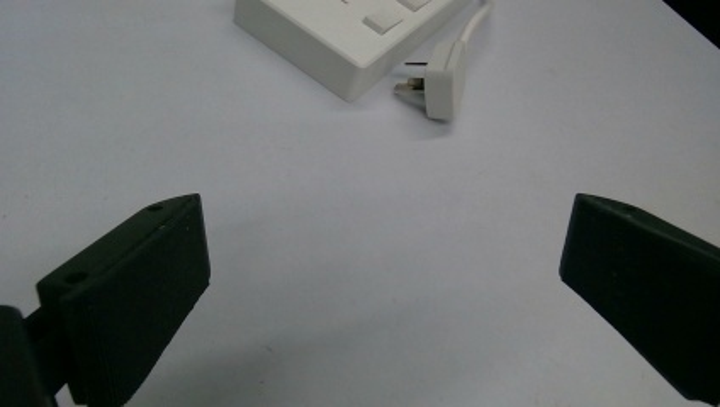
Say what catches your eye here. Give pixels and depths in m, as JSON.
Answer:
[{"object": "strip", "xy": [357, 33], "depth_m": 0.203}, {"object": "plug", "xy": [442, 80], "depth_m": 0.195}]

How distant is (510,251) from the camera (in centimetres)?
18.3

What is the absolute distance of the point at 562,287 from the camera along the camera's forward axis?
0.181 meters

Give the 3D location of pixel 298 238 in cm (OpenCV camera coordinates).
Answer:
(-2.6, 1.4, 15.1)

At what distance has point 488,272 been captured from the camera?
17.2cm

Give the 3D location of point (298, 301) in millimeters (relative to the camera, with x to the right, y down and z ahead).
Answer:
(-23, 36, 138)

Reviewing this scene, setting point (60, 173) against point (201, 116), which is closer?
point (60, 173)

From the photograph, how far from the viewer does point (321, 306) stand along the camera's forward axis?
0.457 feet

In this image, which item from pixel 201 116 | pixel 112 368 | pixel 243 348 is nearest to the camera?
pixel 112 368

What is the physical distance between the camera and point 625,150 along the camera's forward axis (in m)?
0.273

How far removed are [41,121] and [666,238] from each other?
202mm

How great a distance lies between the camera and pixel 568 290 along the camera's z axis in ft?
0.595

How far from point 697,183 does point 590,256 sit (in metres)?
0.286

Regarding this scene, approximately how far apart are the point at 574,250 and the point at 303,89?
15.7cm

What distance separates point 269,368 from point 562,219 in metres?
0.175

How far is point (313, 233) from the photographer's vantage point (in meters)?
0.155

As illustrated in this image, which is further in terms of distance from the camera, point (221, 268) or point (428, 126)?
point (428, 126)

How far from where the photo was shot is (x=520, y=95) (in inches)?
10.41
